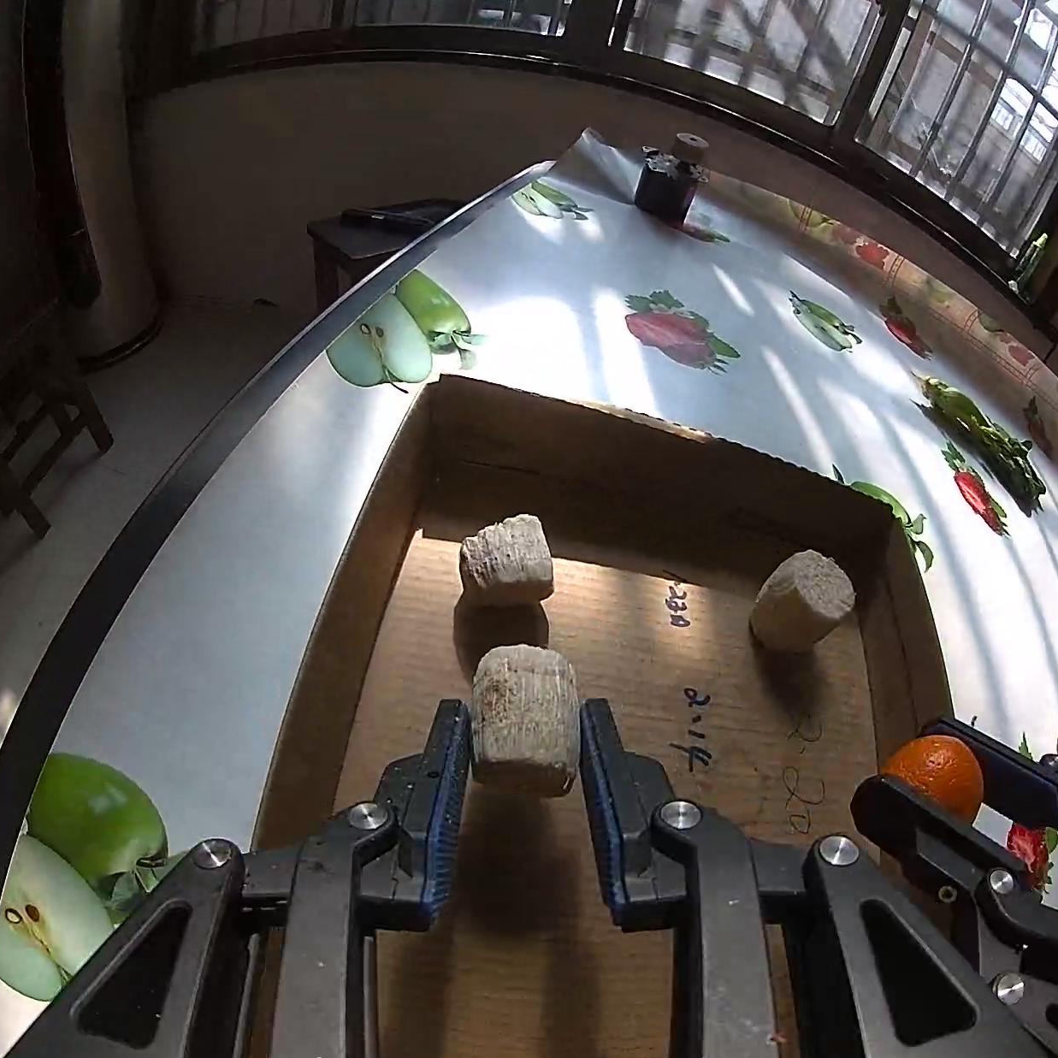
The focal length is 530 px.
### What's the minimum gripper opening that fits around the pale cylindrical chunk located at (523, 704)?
My estimate is 2.3cm.

